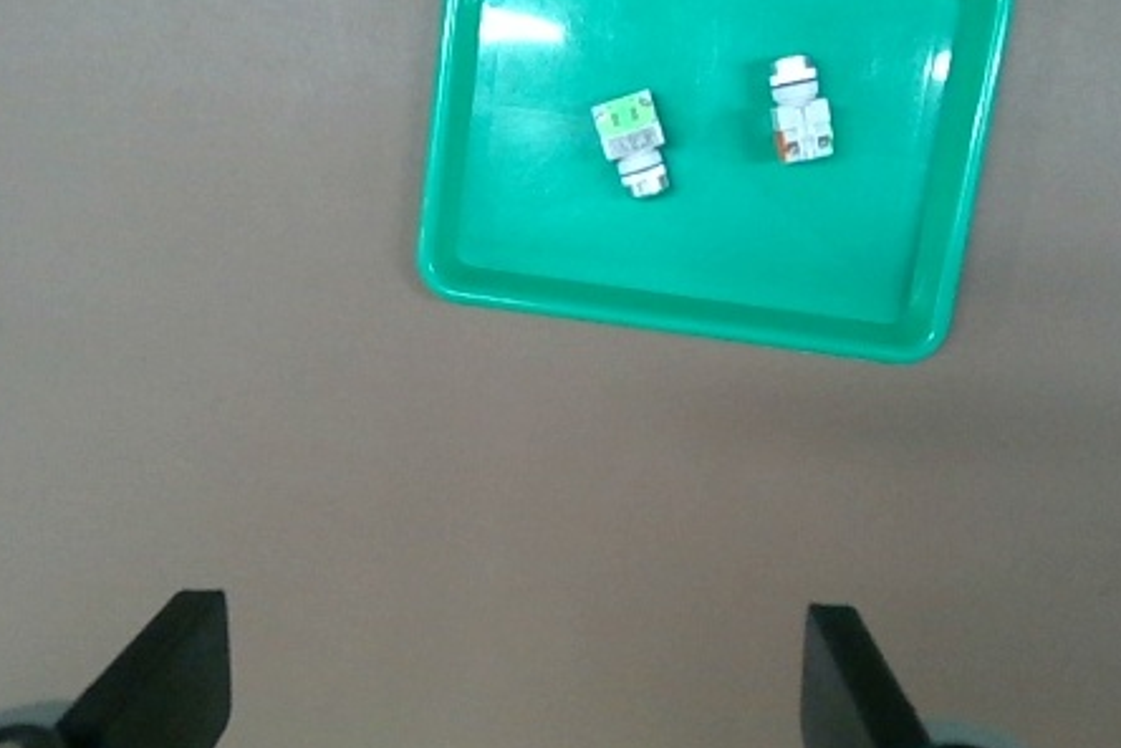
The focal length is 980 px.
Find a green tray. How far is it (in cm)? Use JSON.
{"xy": [496, 216], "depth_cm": 63.9}
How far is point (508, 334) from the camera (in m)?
0.651
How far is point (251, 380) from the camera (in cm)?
66.4
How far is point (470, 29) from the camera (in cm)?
61.1
